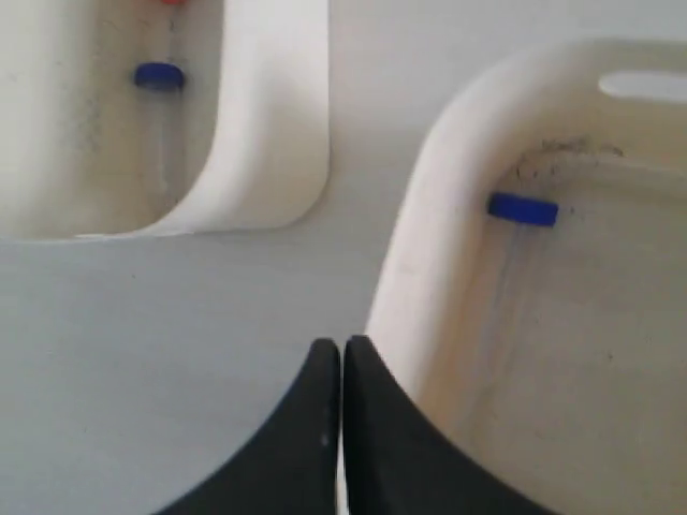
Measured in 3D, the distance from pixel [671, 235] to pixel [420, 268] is 13.3 cm.
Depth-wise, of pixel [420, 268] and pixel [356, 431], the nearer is pixel [356, 431].
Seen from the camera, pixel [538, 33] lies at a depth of 31.5 cm.
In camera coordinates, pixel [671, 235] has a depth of 28.1 cm.
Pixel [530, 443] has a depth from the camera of 30.6 cm.
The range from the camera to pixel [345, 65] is 36.3 cm.
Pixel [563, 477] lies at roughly 29.9 cm from the camera.
